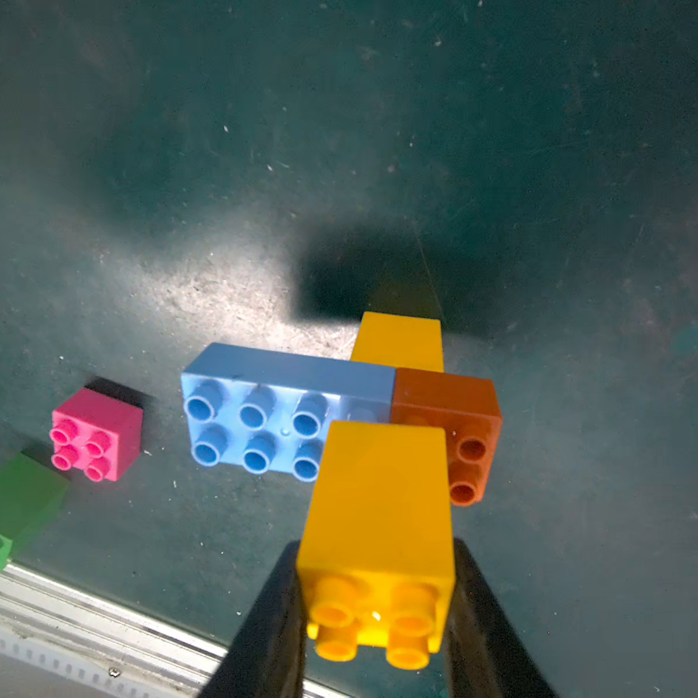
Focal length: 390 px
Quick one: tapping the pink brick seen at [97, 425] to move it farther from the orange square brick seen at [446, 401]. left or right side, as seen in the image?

Right.

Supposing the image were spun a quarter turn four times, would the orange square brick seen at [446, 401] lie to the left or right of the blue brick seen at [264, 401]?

Right.

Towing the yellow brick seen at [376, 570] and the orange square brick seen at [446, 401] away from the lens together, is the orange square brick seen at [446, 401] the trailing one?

No.

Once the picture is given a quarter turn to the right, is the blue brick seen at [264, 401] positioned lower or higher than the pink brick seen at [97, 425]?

Lower.

